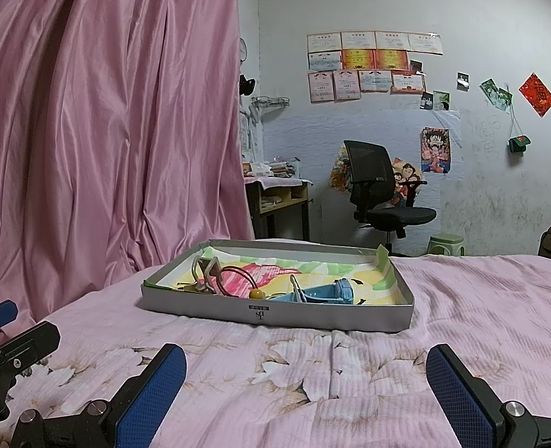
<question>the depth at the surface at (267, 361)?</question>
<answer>24.4 centimeters</answer>
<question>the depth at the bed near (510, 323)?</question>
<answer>25.1 centimeters</answer>
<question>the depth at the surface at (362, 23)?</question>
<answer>195.7 centimeters</answer>
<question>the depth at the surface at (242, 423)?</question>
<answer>15.8 centimeters</answer>
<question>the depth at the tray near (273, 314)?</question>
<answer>31.1 centimeters</answer>
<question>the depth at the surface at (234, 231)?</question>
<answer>118.9 centimeters</answer>
